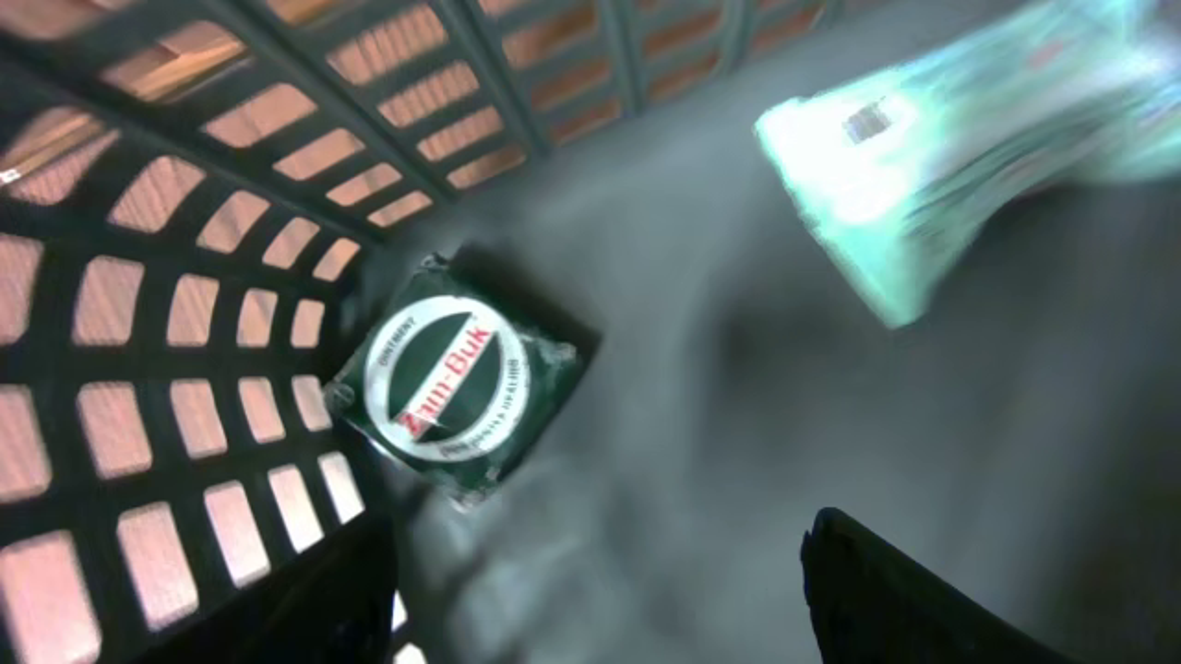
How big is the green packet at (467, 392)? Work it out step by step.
Real size ≈ 6.8 cm
Edge pixels: (375, 327), (535, 439)
Size in pixels = √((535 − 375)² + (439 − 327)²) = 195 px
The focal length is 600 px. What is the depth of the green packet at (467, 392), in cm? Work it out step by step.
Distance = focal length × real size / size in pixels = 600 × 6.8 / 195 = 20.9 cm
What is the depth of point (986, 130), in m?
0.177
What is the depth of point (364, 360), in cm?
20.8
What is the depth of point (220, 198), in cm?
15.3
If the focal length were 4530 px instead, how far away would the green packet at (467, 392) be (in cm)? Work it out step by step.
Distance = focal length × real size / size in pixels = 4530 × 6.8 / 195 = 158.0 cm
